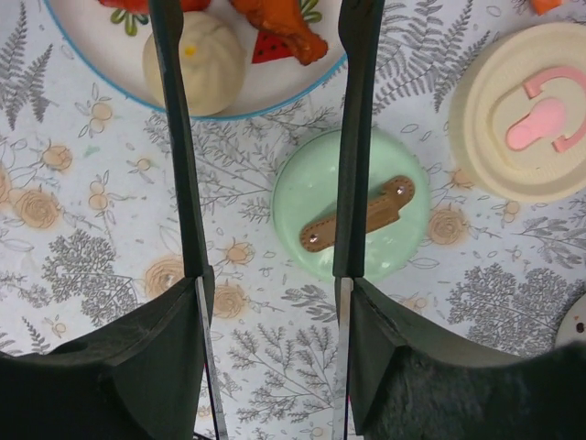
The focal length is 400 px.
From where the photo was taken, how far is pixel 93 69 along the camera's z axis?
0.231m

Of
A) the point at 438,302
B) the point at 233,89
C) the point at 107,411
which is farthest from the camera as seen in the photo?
the point at 438,302

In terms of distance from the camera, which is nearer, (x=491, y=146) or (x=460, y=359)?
(x=460, y=359)

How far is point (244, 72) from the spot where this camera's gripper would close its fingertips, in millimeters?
138

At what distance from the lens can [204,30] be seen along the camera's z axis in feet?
0.703

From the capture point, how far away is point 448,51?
27.1 cm

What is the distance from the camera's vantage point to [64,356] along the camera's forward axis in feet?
0.202

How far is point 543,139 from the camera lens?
27.1 cm

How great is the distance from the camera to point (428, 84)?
0.274 meters

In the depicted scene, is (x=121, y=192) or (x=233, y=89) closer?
(x=233, y=89)

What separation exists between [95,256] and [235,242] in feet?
0.331

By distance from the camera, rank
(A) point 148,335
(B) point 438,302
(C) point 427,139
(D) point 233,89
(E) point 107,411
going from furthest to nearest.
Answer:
(B) point 438,302, (C) point 427,139, (D) point 233,89, (A) point 148,335, (E) point 107,411

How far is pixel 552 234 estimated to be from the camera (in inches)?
12.10

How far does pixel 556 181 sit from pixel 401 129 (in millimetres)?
112

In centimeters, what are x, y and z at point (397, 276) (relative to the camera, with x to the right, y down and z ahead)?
(7.9, 4.3, 30.3)

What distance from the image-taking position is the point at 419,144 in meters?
0.283

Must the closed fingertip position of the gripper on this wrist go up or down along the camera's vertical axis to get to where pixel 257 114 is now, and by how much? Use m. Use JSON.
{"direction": "up", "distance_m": 0.085}

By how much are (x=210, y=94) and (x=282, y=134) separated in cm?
6.5

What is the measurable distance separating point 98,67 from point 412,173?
0.206 meters

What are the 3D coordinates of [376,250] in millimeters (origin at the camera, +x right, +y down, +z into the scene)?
(56, 21, 270)

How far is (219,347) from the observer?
0.991 feet

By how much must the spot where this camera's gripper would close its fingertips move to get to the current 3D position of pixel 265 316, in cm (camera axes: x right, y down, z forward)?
(-1.4, 5.3, 15.1)

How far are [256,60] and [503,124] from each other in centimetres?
16.7

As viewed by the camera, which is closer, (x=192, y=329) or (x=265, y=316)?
(x=192, y=329)

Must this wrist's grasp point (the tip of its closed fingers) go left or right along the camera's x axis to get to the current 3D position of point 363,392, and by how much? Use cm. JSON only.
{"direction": "right", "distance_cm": 2.5}

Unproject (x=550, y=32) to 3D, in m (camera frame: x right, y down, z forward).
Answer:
(0.163, -0.118, 0.256)

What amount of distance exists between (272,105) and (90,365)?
0.216m
